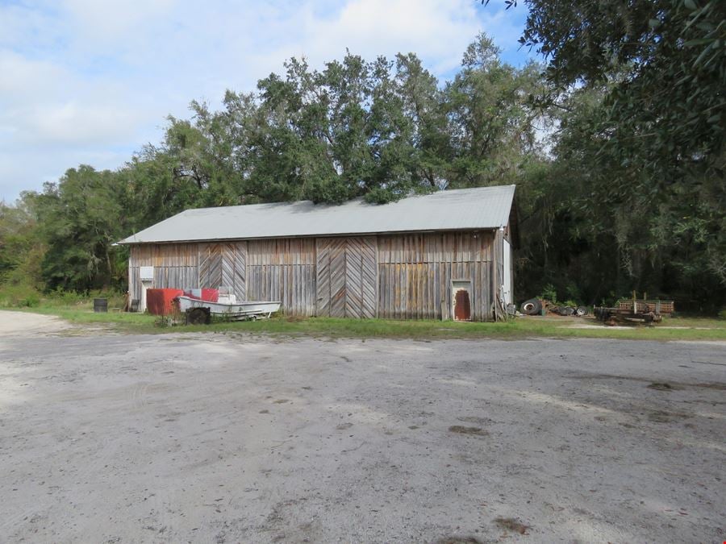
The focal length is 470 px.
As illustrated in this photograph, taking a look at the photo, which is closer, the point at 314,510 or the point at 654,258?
the point at 314,510

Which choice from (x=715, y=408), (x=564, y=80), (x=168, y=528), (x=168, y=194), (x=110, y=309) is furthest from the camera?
(x=168, y=194)

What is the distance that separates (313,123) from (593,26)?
25.6 meters

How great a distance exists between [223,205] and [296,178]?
7895 mm

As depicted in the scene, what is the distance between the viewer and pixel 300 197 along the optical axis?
28797 millimetres

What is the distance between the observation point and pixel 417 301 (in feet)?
65.7

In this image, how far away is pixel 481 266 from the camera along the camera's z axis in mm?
19078

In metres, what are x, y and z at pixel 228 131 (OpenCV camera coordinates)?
(-10.74, -11.22, 37.97)

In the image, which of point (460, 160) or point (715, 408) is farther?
point (460, 160)

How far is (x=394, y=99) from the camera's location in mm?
28703

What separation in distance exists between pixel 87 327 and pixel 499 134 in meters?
24.4

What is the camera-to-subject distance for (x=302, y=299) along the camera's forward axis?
71.9ft

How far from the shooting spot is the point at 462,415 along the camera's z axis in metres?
5.38

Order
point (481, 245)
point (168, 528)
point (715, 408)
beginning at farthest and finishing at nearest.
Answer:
point (481, 245)
point (715, 408)
point (168, 528)

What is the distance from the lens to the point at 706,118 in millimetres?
4012

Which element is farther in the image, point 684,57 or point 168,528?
point 684,57

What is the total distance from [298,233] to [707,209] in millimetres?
18002

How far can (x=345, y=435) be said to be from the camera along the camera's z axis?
475 centimetres

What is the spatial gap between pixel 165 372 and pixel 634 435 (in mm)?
6977

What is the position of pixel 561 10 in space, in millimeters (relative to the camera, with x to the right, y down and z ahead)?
(2478, -3271, 5941)

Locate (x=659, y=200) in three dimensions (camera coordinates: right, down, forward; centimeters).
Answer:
(309, -75, 494)

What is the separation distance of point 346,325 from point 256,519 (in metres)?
14.4

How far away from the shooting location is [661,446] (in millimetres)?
4363
